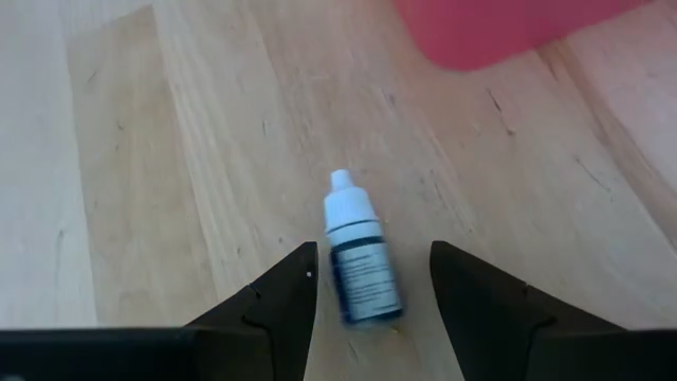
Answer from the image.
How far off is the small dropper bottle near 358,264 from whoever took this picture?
3.5 in.
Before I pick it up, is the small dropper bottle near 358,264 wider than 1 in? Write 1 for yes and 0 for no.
0
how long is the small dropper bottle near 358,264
1.7 in.
